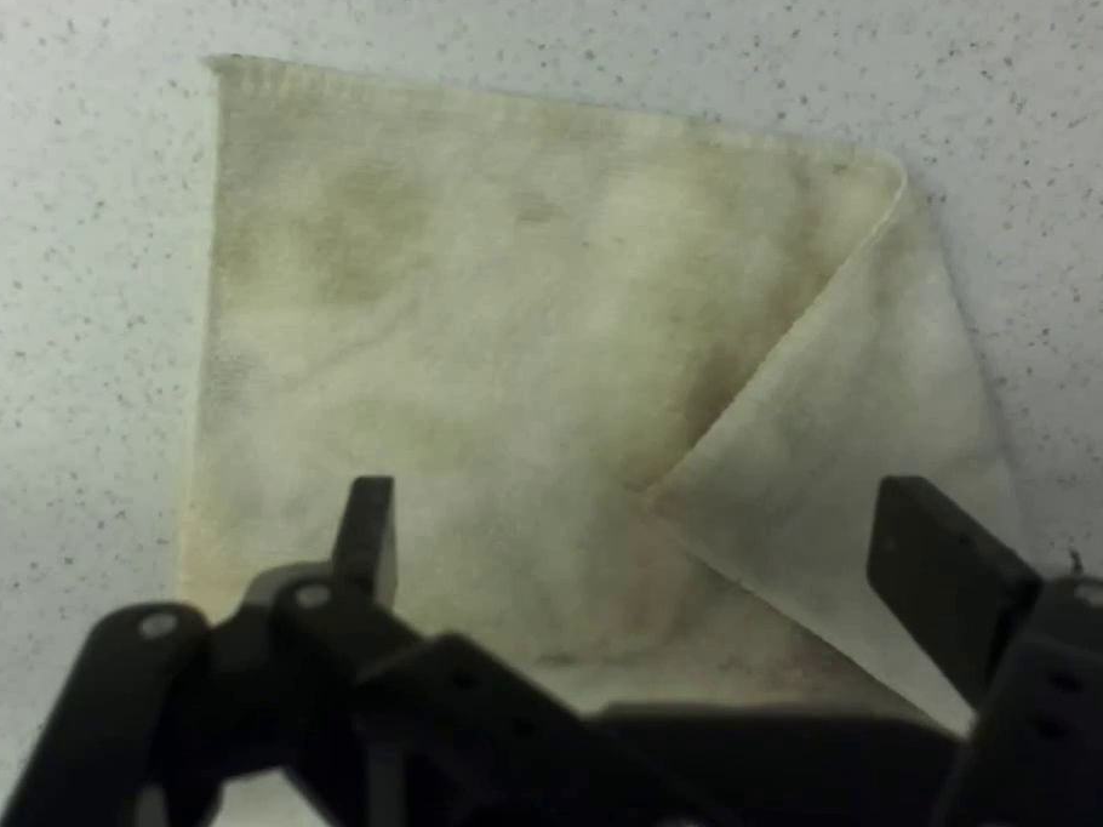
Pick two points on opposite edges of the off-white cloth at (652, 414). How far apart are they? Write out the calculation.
Physical size ≈ 22.0 cm
Opposite edges: (206, 352), (1004, 463)
Size in pixels = √((1004 - 206)² + (463 - 352)²) = 806 px
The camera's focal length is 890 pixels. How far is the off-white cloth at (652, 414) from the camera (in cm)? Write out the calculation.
Depth = focal length × physical size / size in pixels = 890 × 22.0 / 806 = 24.3 cm
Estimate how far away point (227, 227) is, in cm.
23.0
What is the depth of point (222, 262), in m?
0.23
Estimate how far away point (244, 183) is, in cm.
22.7
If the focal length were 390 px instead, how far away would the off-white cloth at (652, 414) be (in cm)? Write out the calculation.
Depth = focal length × physical size / size in pixels = 390 × 22.0 / 806 = 10.6 cm
